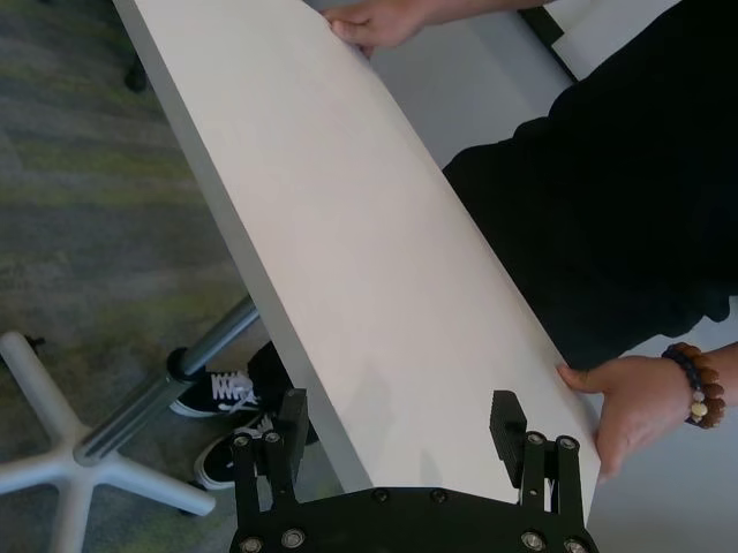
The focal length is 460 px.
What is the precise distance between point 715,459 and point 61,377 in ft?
5.174

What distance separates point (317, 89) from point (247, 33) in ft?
0.240

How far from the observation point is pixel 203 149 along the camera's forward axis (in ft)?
0.745

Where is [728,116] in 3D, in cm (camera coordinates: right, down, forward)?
(35.5, -16.0, 44.5)

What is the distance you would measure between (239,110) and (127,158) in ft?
3.961

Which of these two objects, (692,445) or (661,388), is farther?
(692,445)

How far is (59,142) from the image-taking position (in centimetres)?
115.2

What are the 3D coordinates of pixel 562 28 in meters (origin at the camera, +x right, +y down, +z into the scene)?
(0.528, -0.687, 1.232)

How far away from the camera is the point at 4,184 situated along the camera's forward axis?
0.990 metres

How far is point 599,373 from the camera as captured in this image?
0.443 m

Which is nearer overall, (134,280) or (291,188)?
(291,188)

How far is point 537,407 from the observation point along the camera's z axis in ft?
1.208

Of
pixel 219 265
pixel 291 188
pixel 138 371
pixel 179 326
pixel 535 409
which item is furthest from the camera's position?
pixel 219 265

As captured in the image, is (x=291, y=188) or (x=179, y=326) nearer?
(x=291, y=188)

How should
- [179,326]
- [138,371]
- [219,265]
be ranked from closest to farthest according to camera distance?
[138,371], [179,326], [219,265]

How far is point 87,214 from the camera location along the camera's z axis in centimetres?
109.7

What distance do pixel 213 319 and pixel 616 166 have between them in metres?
0.999

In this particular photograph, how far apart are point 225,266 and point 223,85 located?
111.1 cm

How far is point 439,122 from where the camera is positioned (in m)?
1.462

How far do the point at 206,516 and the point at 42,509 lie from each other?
29.2 centimetres

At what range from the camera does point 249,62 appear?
322mm

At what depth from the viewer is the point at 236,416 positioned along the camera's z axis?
108.1 cm

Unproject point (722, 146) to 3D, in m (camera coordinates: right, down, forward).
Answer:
(0.355, -0.133, 0.453)
